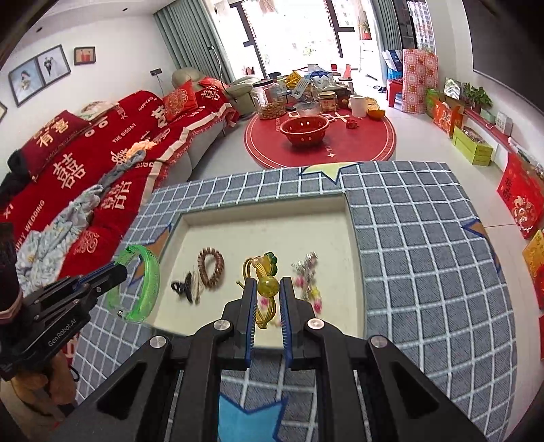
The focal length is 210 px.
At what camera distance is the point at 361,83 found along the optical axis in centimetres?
268.5

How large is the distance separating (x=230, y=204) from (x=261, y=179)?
12.2cm

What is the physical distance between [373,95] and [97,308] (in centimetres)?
336.3

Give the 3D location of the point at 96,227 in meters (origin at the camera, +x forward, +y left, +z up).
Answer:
(0.783, 0.837, 0.024)

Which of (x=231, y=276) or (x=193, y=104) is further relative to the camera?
(x=193, y=104)

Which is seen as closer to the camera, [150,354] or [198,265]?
[150,354]

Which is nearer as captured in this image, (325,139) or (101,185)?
(325,139)

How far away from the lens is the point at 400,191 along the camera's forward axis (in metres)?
0.302

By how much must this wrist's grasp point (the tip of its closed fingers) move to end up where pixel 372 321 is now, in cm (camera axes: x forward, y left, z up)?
(6.6, -11.7, -6.3)

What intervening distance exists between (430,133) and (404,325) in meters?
2.028

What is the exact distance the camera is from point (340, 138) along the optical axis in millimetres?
680

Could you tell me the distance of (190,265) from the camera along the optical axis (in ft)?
1.045

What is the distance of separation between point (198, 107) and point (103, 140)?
0.940 meters

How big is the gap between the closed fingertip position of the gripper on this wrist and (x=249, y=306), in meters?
0.040

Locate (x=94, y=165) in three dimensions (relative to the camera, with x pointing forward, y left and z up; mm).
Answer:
(1092, 1270, 497)

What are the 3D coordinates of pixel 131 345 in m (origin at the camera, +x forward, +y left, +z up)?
(0.247, 0.216, -0.182)

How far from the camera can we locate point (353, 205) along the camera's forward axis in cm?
31.1

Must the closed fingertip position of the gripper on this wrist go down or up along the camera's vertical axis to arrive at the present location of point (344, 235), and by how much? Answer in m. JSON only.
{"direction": "up", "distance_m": 0.032}

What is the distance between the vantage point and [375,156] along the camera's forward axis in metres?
0.566

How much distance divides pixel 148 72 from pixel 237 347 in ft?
10.278

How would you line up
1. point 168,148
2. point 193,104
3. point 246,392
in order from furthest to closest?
point 193,104 → point 168,148 → point 246,392

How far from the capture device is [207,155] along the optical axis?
1.909 m

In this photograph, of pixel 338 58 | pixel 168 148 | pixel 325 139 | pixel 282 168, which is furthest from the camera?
pixel 338 58

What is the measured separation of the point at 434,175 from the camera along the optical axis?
11.75 inches

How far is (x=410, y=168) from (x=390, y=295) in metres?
0.269

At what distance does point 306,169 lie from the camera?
1.328 ft

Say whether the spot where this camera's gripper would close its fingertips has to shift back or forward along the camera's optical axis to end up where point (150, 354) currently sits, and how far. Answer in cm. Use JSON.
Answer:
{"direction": "back", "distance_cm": 7.6}
